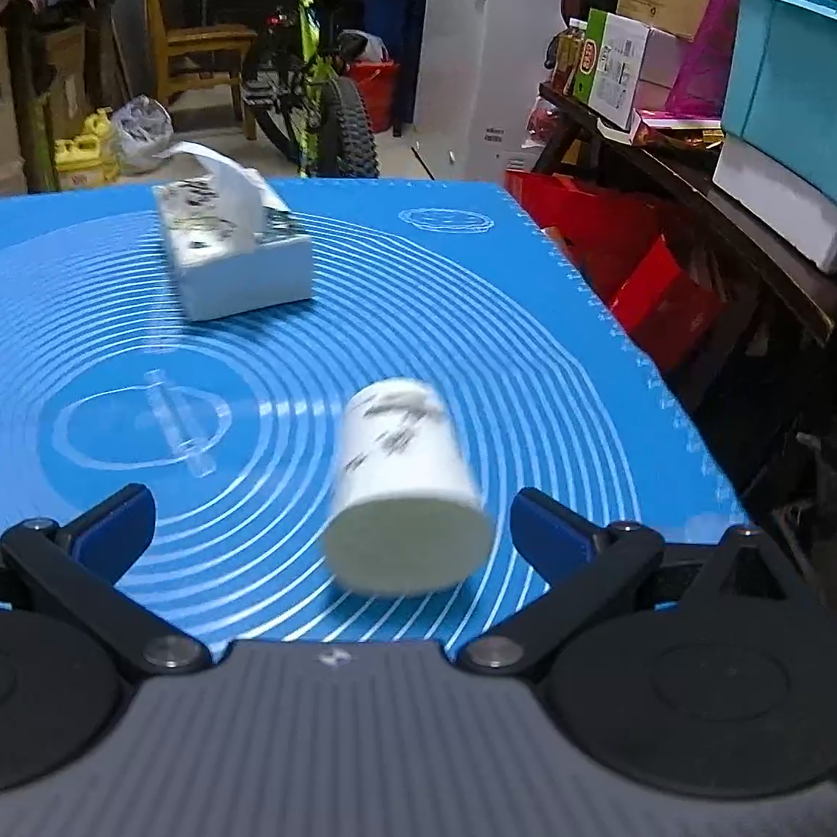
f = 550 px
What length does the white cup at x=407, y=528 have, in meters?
About 0.094 meters
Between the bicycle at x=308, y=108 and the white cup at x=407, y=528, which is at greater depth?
The bicycle
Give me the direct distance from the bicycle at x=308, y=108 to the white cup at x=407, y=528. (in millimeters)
About 976 millimeters
